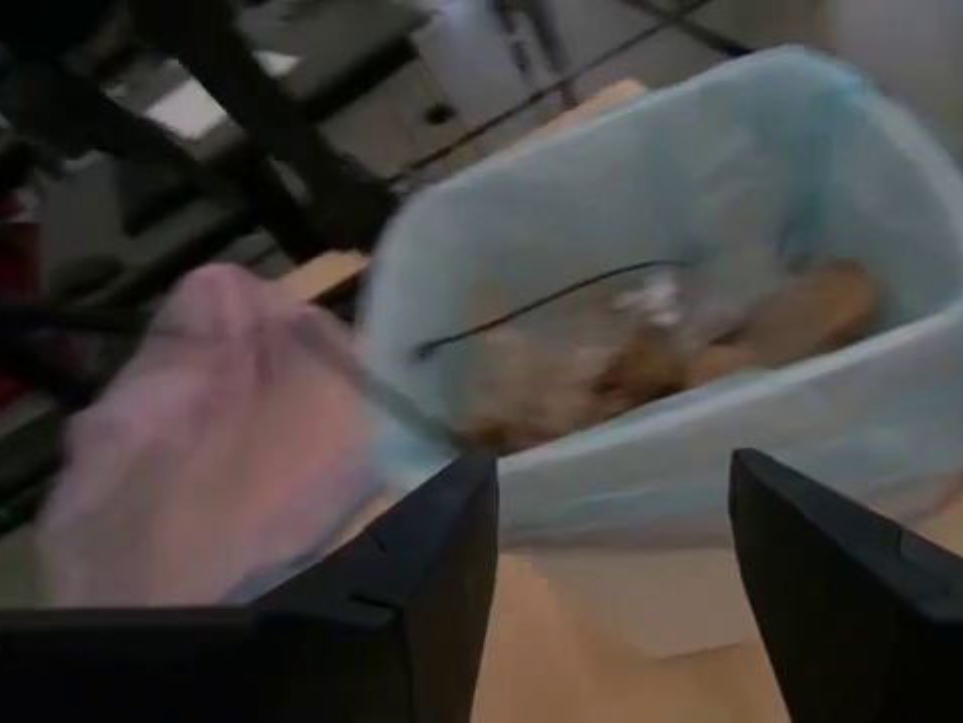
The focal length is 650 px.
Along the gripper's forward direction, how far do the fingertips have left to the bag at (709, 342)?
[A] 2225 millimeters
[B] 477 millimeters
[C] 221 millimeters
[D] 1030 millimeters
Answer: [C]
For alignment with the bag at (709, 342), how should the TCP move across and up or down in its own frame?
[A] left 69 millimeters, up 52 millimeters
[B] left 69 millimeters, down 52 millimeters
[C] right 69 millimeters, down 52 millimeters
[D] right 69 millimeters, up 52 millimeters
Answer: [C]
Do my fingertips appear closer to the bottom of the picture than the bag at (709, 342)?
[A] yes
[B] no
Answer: [A]
